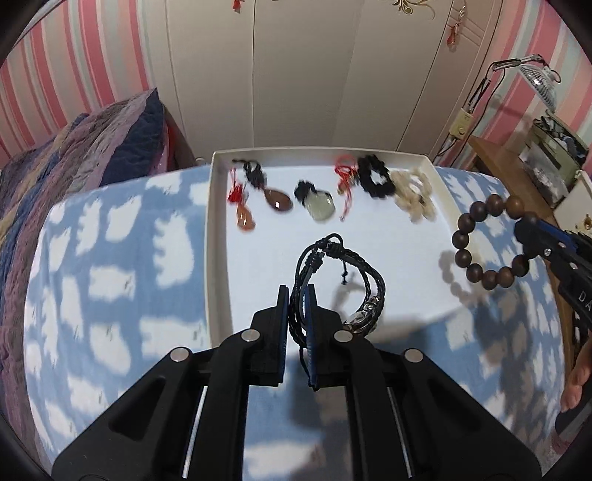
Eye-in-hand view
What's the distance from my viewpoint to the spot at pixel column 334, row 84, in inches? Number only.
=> 32.4
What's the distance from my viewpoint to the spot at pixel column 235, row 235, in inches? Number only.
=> 9.7
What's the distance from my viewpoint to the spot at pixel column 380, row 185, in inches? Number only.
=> 11.5
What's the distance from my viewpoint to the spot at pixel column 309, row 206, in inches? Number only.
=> 10.5
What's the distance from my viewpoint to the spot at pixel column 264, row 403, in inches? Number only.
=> 6.5
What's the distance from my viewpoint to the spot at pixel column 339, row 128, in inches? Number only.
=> 40.7
